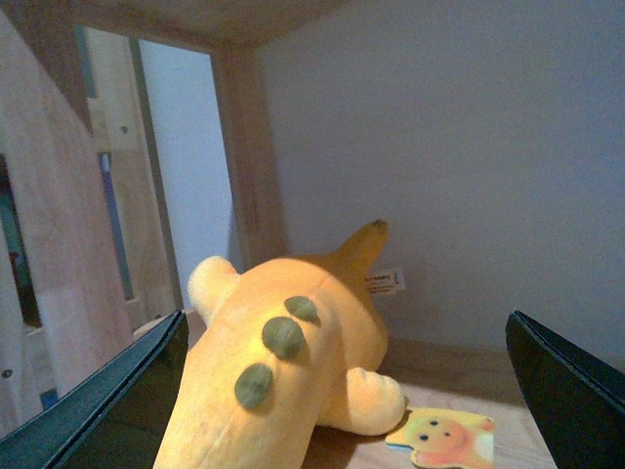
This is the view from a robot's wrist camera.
What distance is the cardboard tag from the robot's fingertips?
9.4 in

What distance is the orange-yellow plush toy from the robot's fingertips?
5.5 in

